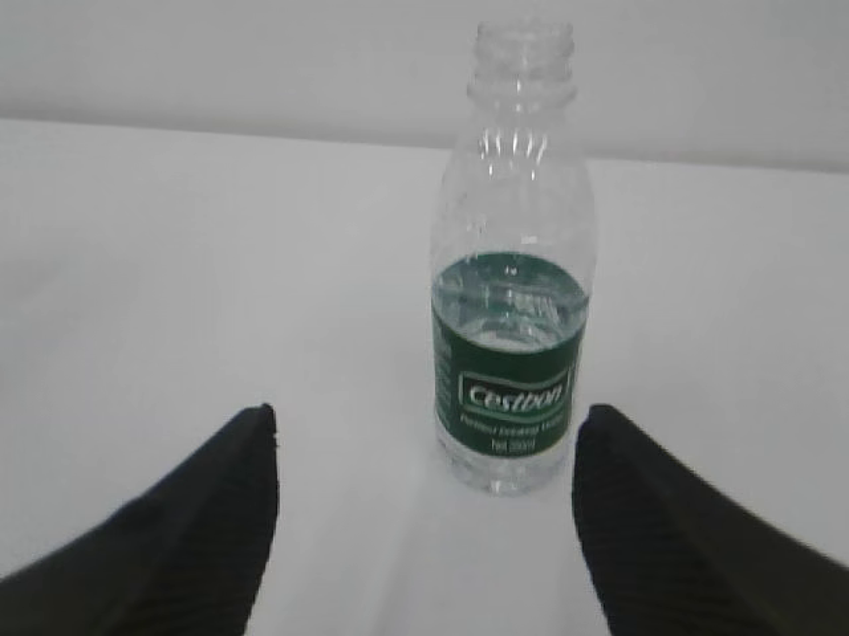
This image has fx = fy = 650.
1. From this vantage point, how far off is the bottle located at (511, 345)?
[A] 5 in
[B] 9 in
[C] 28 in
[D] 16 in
B
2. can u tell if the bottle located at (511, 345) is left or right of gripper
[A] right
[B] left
A
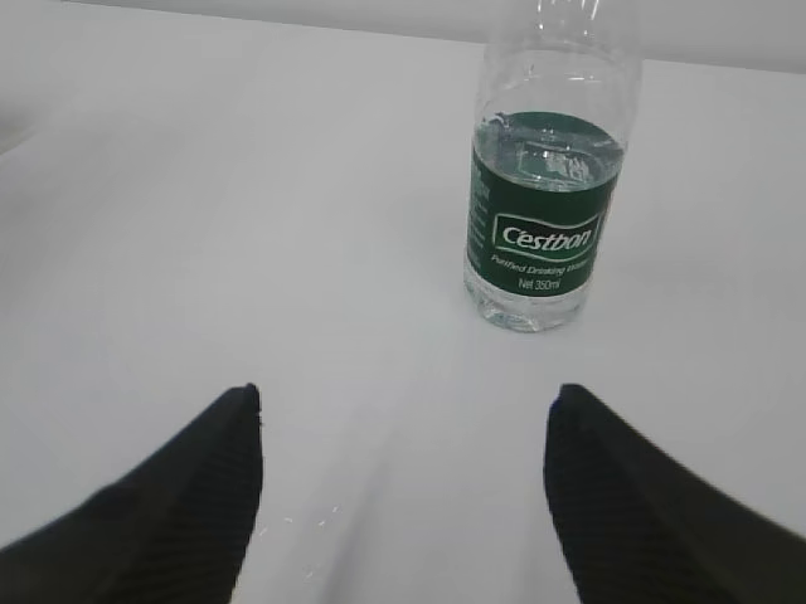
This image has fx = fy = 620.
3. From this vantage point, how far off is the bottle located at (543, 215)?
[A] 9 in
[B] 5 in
A
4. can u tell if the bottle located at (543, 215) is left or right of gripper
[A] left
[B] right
B
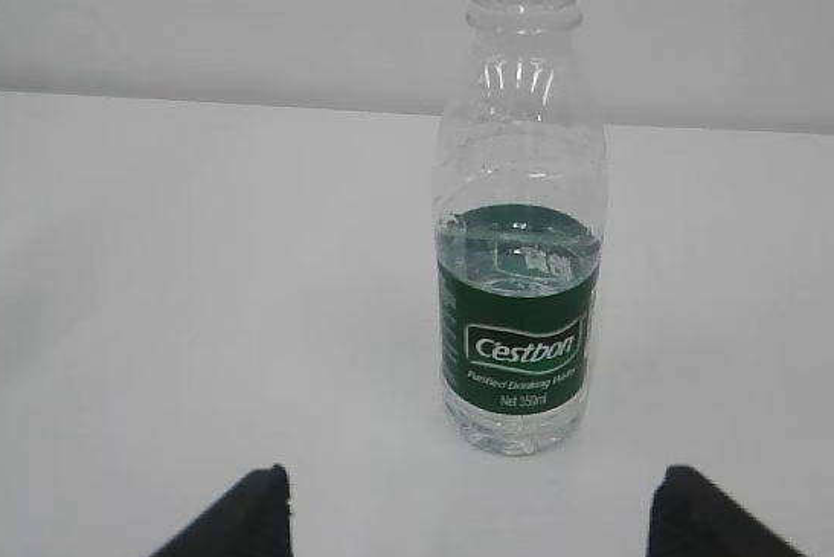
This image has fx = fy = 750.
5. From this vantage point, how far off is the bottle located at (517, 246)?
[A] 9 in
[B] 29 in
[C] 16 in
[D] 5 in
A
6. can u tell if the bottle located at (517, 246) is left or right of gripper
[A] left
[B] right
B
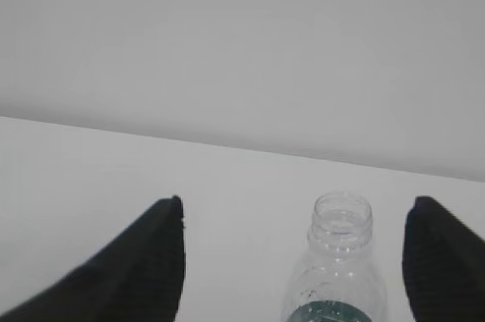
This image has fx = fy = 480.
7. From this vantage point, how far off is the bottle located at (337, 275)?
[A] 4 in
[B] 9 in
B
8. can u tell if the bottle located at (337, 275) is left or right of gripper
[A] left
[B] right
B
